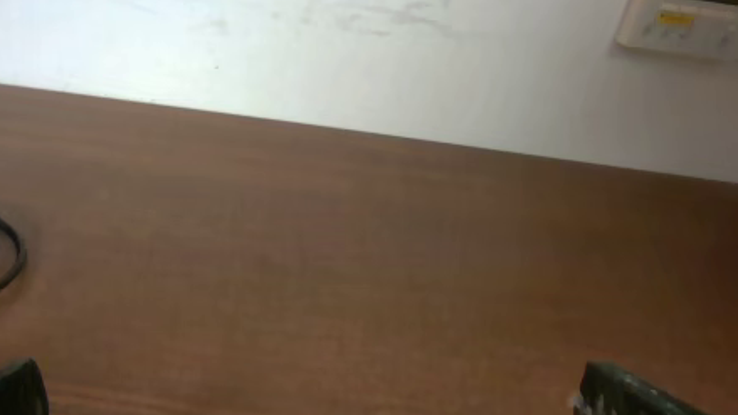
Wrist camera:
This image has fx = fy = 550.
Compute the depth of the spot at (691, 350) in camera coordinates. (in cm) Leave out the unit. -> 40.9
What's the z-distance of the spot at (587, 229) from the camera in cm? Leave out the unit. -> 53.4
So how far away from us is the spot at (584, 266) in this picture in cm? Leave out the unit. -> 47.6
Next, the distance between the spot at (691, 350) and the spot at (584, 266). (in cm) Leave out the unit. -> 9.7
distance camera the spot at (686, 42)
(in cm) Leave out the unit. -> 59.7
